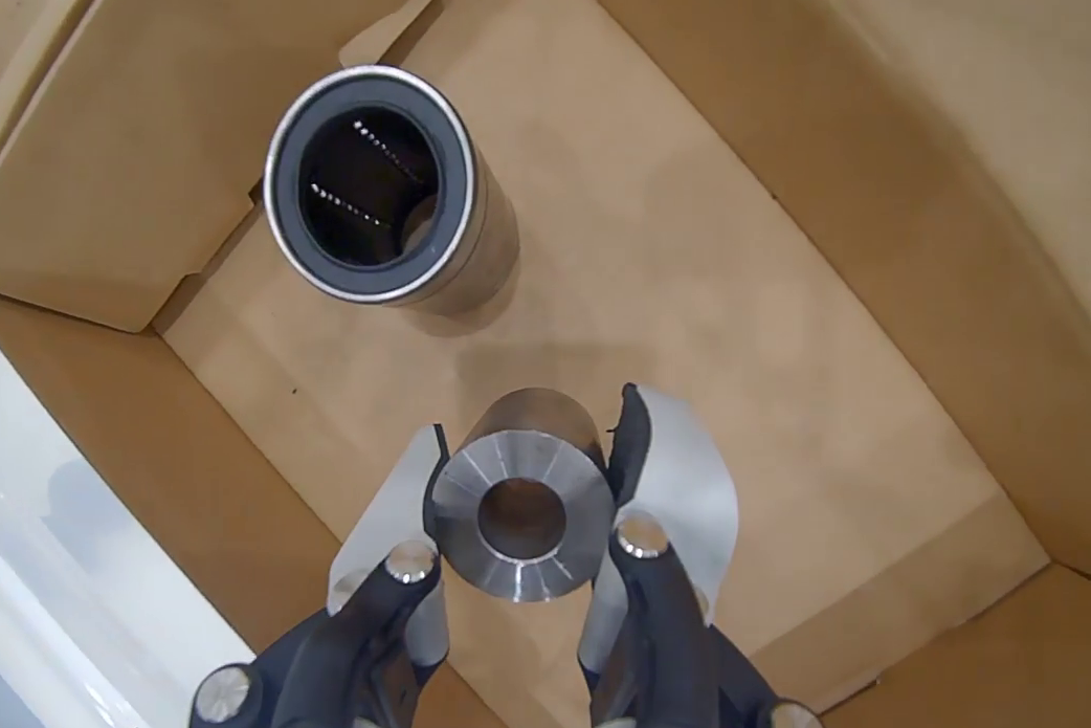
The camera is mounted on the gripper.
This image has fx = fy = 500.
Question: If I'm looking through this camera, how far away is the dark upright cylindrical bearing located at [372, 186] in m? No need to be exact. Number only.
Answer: 0.13

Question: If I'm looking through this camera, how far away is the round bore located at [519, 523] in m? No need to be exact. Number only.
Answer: 0.10

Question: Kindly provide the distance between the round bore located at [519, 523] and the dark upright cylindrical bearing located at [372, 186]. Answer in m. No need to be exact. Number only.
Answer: 0.10

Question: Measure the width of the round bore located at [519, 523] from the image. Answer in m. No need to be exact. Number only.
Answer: 0.02

